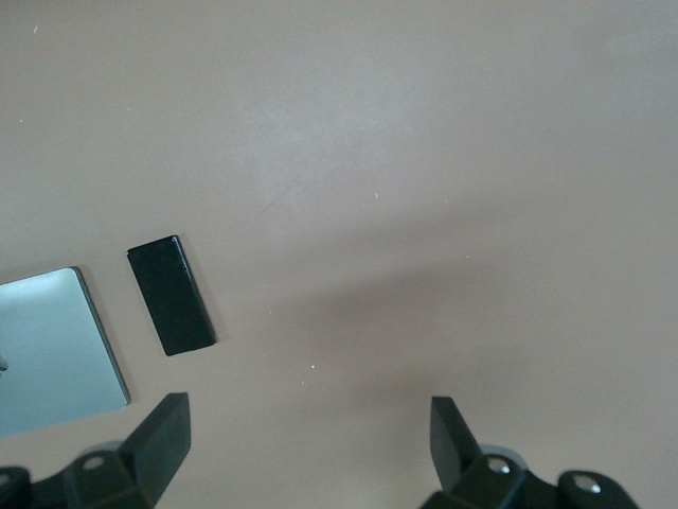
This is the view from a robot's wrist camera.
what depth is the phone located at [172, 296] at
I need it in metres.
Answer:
0.55 m.
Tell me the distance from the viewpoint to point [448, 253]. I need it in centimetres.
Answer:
54 cm.
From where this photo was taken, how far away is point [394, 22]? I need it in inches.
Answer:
19 in.
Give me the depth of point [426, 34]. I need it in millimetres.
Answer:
491 mm.
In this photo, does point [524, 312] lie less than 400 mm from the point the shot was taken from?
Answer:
No.
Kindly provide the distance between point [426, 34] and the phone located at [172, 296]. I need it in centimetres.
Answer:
47 cm.
